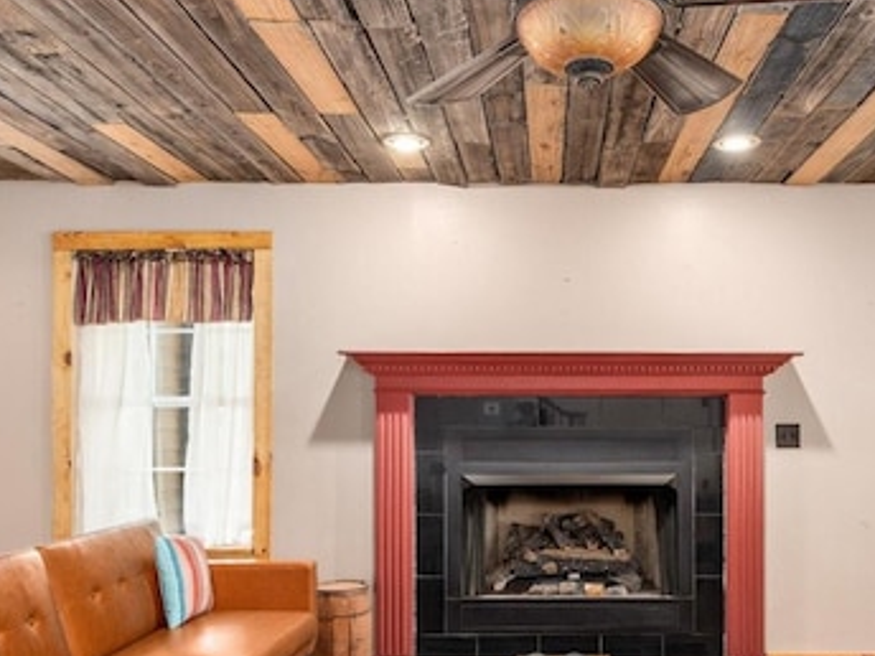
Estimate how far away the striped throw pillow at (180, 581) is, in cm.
353.3
